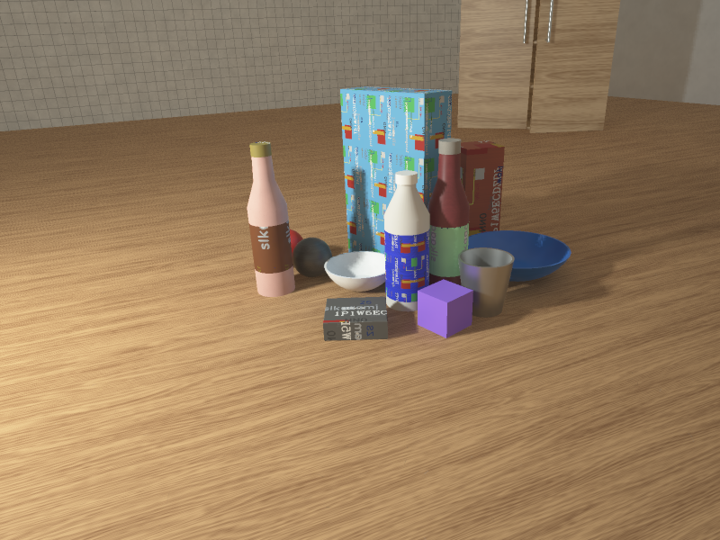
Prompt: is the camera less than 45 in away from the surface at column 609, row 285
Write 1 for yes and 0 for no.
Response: 1

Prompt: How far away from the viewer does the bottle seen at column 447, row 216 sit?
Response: 29.1 in or so.

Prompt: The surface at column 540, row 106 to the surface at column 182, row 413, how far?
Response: Best guess: 76.4 in.

